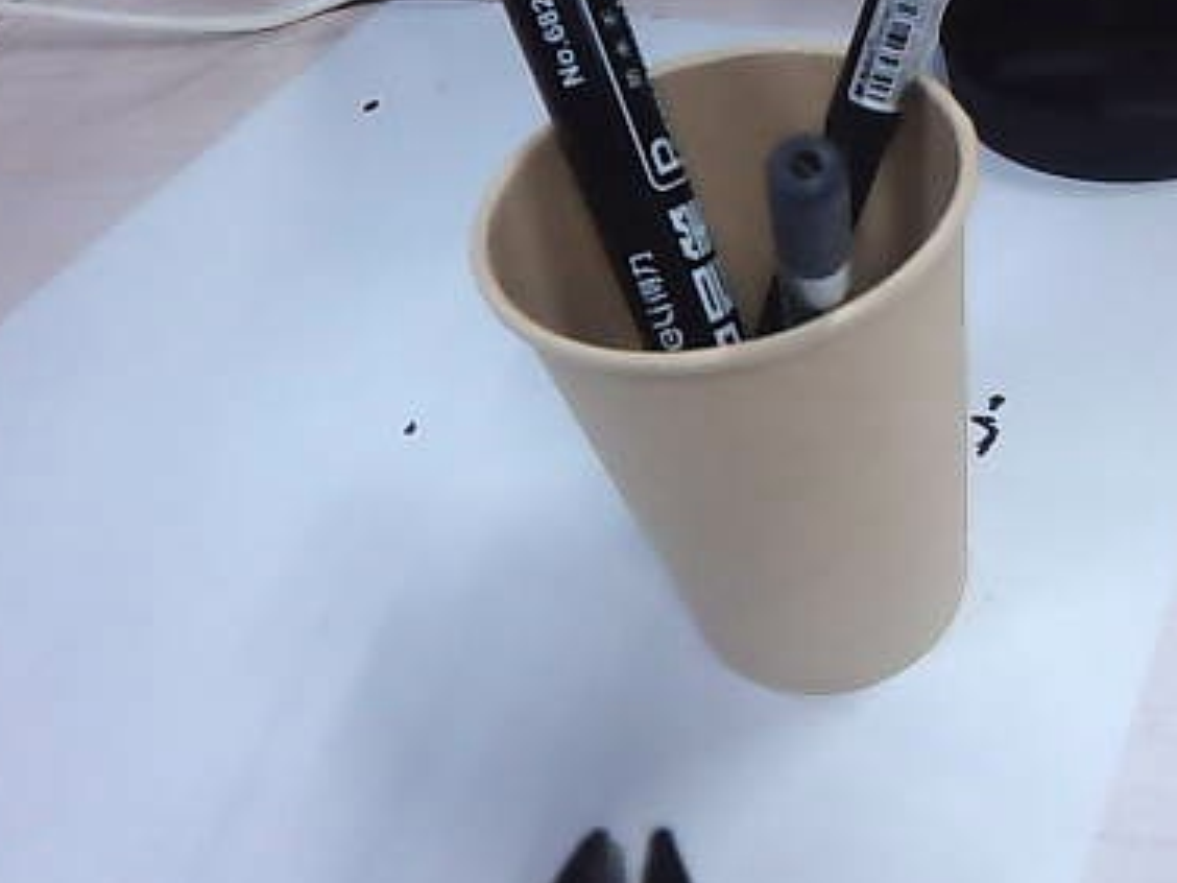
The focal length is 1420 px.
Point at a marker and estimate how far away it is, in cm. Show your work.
Pixel: (571, 23)
Opposite edges: (532, 76), (634, 35)
Span in the image = √((634 - 532)² + (76 - 35)²) = 110 px
Real span ≈ 1.7 cm
Distance from the camera = focal length · real span / span in the image = 1420 · 1.7 / 110 = 21.9 cm
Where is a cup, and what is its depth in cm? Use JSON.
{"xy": [755, 458], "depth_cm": 19.9}
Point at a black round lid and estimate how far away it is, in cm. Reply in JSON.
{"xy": [1144, 32], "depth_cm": 37.2}
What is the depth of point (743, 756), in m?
0.24
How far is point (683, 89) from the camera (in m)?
0.24
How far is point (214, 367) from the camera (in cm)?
35.2
